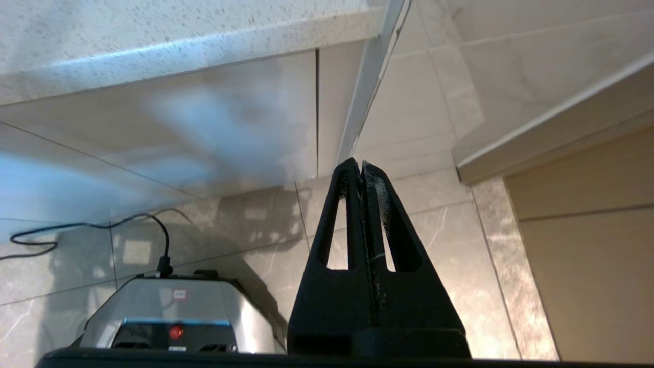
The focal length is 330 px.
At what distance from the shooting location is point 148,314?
80.9cm

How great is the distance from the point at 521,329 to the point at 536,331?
0.139 ft

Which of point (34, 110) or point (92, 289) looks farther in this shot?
point (92, 289)

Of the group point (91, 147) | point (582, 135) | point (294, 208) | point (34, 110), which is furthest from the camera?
point (294, 208)

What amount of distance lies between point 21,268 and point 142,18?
1269mm

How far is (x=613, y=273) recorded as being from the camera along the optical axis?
728 mm

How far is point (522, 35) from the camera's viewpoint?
30.7 cm

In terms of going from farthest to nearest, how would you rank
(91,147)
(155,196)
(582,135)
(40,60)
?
(155,196), (582,135), (91,147), (40,60)

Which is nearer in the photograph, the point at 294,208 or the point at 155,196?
the point at 155,196

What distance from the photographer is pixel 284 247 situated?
40.69 inches

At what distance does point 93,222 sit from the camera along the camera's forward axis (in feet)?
3.196

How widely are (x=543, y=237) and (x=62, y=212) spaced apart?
124.6 cm

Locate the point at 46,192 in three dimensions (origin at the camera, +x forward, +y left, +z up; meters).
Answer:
(0.602, 0.522, -0.009)

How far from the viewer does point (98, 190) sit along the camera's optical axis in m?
0.667

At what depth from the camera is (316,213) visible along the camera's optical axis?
3.391 feet

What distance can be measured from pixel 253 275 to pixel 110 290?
485 millimetres

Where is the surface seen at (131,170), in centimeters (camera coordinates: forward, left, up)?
(58.4, 35.3, 2.9)

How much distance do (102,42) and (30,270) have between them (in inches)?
48.39

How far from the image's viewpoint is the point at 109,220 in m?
0.986

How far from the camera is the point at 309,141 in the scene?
24.45 inches

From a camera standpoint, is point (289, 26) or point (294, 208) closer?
point (289, 26)

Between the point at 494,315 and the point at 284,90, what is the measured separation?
0.917 metres

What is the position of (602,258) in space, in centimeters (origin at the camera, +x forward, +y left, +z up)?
(74.6, -63.3, -16.4)
